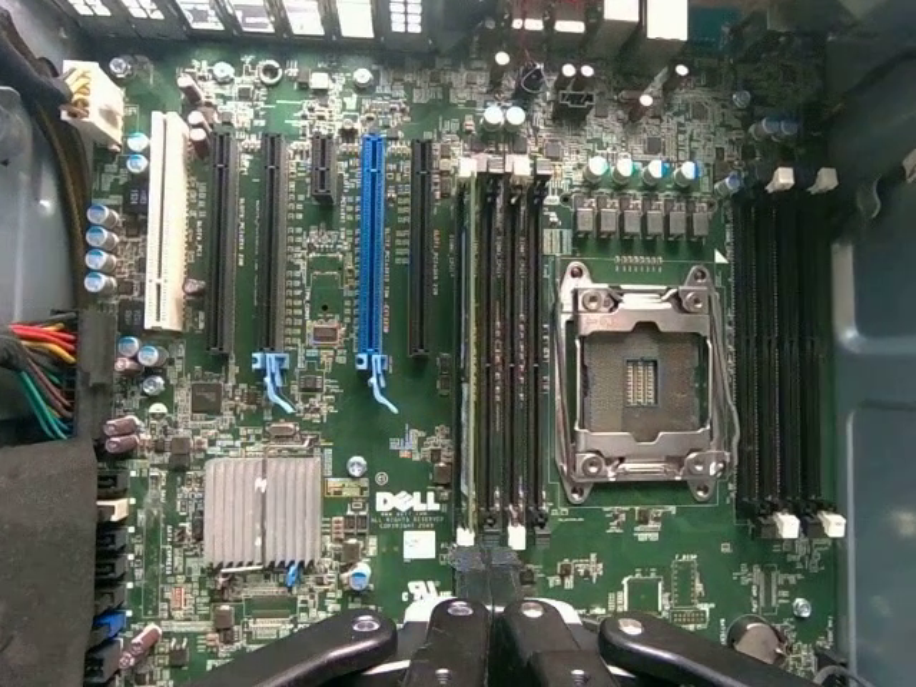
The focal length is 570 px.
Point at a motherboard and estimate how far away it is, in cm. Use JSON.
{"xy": [424, 299], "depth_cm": 24.0}
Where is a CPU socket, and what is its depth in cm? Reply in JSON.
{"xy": [637, 379], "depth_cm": 24.8}
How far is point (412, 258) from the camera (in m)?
0.240
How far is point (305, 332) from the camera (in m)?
0.239
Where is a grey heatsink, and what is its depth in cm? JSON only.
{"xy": [262, 501], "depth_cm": 22.7}
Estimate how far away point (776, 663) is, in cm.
24.5
